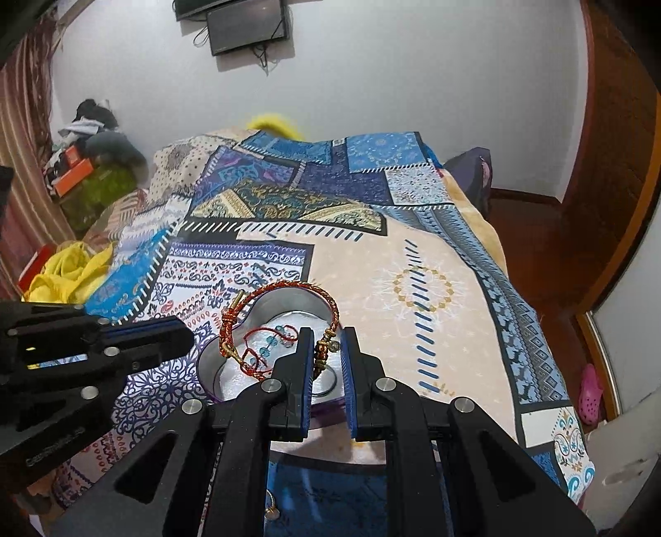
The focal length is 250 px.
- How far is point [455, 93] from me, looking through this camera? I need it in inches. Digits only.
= 38.0
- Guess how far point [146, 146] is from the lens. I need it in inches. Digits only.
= 48.1
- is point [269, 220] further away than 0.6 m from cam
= No.
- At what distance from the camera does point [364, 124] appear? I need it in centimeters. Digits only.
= 117.2
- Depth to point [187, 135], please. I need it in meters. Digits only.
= 1.208
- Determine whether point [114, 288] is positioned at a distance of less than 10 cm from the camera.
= No.
